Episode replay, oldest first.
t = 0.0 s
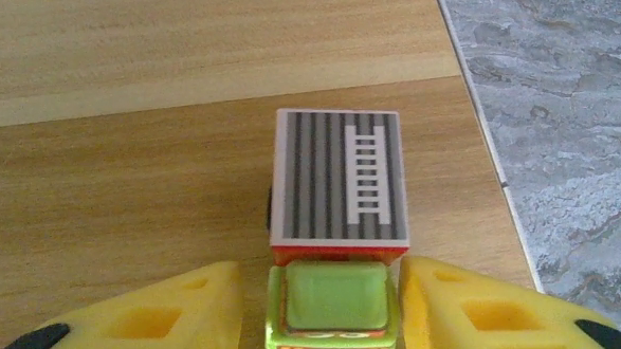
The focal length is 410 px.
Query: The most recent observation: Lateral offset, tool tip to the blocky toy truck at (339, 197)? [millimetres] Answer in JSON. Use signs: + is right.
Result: {"right_mm": 3}
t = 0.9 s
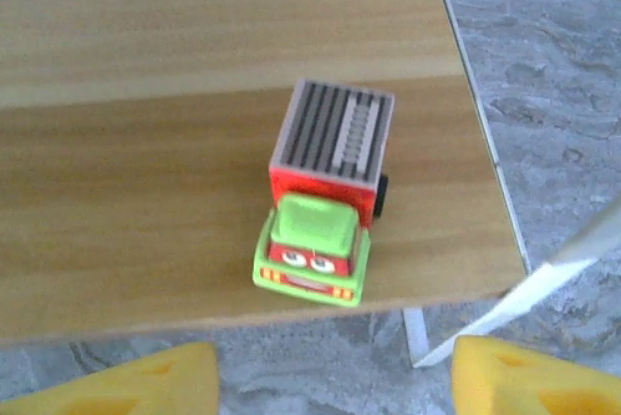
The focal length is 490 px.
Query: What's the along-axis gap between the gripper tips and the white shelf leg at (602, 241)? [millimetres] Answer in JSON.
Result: {"answer_mm": 15}
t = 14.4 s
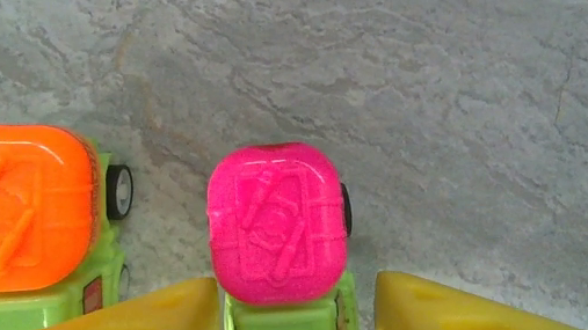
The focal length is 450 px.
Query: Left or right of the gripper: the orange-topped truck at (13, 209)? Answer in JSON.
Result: {"answer": "left"}
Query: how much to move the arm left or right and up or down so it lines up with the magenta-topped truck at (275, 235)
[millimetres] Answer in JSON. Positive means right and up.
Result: {"right_mm": -4, "up_mm": 20}
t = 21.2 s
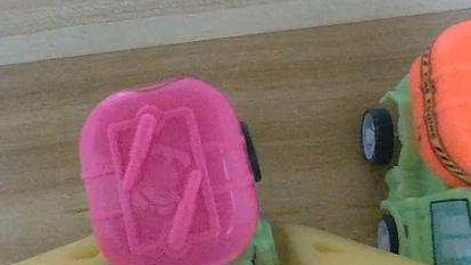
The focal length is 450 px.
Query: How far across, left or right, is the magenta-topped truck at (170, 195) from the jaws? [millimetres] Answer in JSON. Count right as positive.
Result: {"right_mm": -6}
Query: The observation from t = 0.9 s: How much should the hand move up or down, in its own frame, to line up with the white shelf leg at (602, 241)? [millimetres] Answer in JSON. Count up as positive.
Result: {"up_mm": 18}
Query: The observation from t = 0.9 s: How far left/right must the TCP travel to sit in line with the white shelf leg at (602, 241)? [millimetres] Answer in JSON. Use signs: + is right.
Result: {"right_mm": 55}
